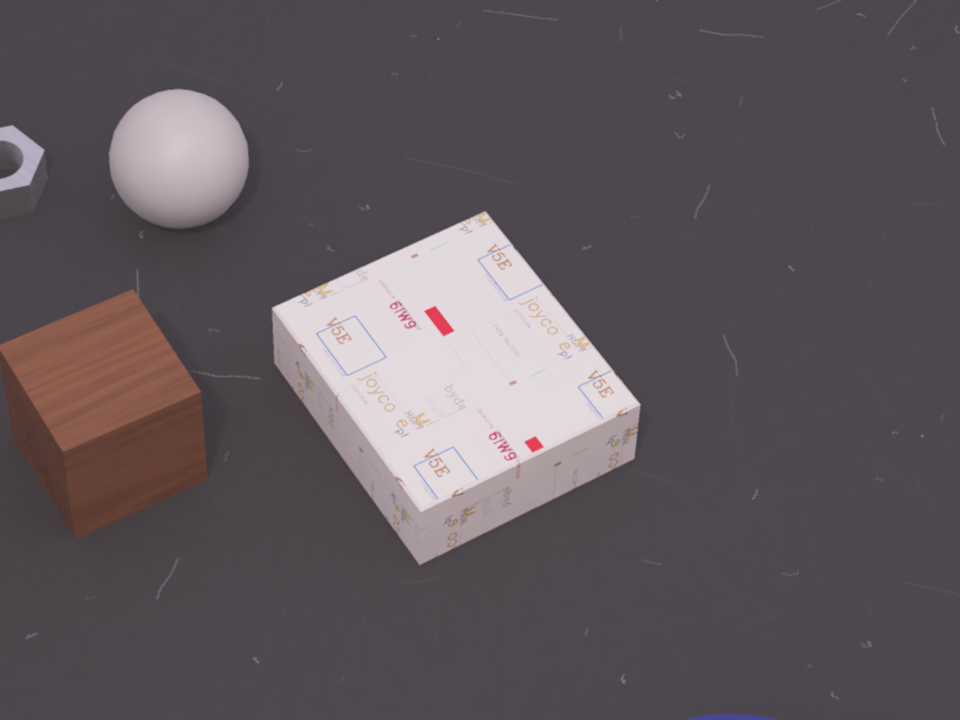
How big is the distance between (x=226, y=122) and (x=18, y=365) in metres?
0.11

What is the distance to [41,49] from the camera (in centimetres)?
98.7

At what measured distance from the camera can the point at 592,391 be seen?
0.87 metres

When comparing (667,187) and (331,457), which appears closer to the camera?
(331,457)

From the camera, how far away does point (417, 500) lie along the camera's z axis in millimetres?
846

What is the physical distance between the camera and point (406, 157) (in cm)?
96.3

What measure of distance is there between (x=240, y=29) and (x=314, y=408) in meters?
0.16

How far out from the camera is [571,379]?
34.41 inches

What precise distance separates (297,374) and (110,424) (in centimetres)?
7.3

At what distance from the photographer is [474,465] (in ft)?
2.80

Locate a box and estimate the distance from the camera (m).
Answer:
(454, 386), 0.871 m

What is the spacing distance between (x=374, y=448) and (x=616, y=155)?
159 mm

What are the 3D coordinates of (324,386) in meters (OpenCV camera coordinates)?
(-0.045, 0.008, 0.875)

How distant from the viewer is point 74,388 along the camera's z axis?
33.43 inches

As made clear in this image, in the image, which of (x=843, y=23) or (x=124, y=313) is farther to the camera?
(x=843, y=23)

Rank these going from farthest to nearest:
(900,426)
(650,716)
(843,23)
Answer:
(843,23) → (900,426) → (650,716)

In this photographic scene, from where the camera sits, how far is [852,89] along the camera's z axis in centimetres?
98.6

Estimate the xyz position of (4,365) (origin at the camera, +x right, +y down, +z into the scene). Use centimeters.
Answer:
(-13.5, 0.2, 86.0)
